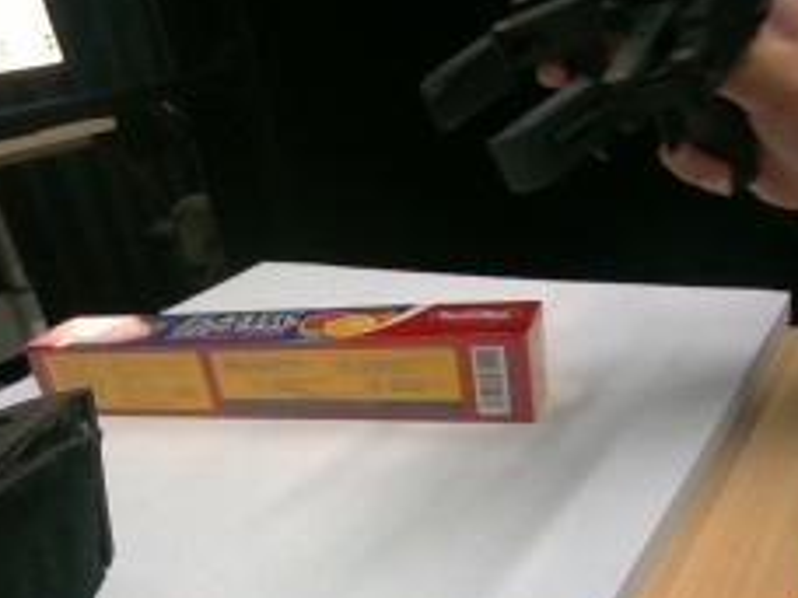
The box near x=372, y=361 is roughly 0.066 meters across.
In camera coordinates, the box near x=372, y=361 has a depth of 0.433 meters.
